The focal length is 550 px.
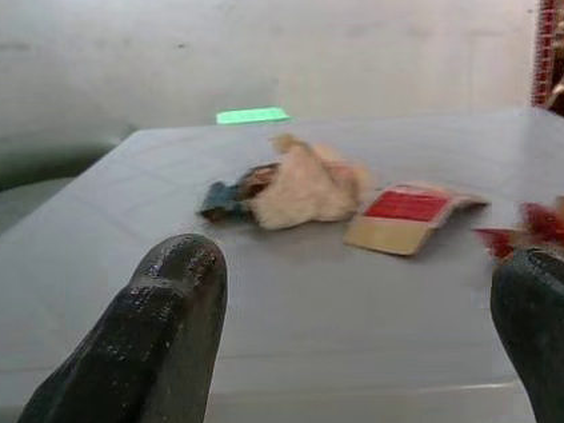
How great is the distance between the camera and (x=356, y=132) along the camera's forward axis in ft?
2.969

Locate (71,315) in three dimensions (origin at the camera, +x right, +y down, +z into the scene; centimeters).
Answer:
(-15.5, 7.7, 41.3)

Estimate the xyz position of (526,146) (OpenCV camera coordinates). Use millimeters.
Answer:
(363, -98, 785)

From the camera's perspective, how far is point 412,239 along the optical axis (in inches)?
17.69

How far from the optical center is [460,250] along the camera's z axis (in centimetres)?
44.2

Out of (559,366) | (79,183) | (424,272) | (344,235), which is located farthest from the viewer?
(79,183)

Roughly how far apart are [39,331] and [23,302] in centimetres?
5.7

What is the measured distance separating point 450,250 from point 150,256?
385 millimetres

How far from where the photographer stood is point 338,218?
528 mm

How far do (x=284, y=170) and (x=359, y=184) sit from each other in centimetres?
7.7

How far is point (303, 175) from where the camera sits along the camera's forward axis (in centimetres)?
50.6

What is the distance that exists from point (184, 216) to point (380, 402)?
35.2cm

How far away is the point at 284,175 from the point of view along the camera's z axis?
0.504 meters

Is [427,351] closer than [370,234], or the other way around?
[427,351]

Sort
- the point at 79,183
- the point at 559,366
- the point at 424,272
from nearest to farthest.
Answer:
the point at 559,366, the point at 424,272, the point at 79,183

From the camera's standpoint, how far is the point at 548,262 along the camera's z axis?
0.281 ft

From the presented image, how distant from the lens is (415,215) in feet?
1.565

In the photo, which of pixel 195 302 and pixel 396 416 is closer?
pixel 195 302

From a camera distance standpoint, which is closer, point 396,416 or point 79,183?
point 396,416

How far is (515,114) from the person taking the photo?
928 millimetres

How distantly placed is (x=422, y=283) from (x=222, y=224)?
0.767 ft

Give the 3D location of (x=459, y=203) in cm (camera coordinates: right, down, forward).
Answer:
(17.5, -0.8, 52.5)

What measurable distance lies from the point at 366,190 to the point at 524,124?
474mm
